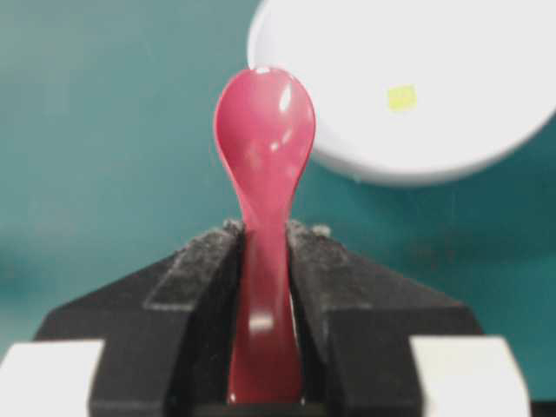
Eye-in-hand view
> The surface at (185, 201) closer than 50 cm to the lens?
yes
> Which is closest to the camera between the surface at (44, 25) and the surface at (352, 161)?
The surface at (352, 161) is closer.
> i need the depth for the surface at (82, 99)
That's 38.0 cm.
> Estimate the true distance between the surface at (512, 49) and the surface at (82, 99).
The distance is about 26.7 cm.
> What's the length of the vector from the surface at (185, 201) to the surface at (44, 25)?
They're about 20.9 cm apart.
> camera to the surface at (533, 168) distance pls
Looks like 30.1 cm.
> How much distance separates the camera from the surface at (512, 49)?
That's 29.5 cm.
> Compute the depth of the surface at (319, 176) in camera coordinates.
31.9 cm, roughly.
